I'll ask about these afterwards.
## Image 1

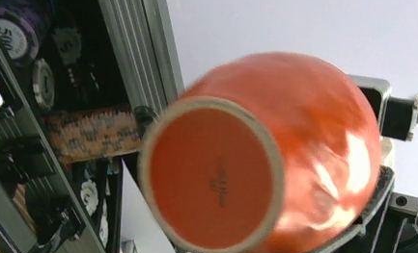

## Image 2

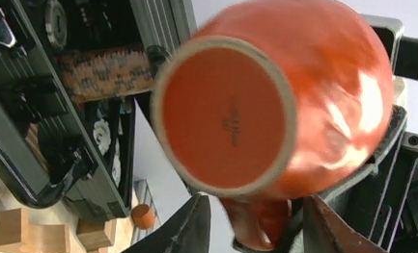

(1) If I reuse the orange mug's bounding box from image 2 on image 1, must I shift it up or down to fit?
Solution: Down
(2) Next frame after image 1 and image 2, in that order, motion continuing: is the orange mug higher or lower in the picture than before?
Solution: Higher
